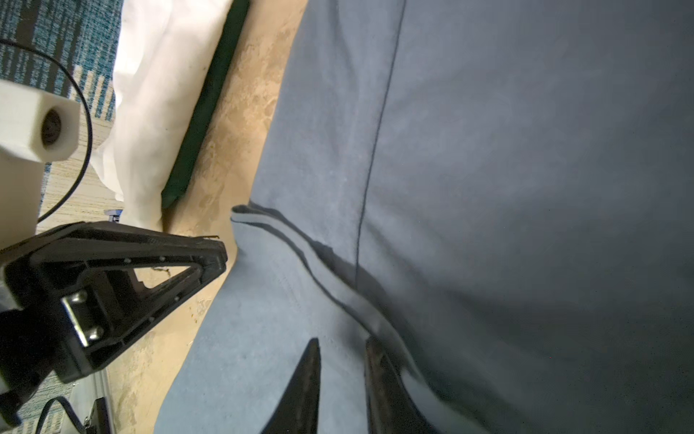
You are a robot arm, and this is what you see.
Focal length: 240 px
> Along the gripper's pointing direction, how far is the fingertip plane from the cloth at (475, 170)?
Approx. 0.8 in
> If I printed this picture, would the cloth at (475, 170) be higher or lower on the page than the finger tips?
Higher
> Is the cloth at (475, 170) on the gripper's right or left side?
Right
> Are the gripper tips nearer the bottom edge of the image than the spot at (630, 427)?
No
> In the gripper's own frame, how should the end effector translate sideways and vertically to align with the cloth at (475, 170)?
1.9 in right and 2.4 in up
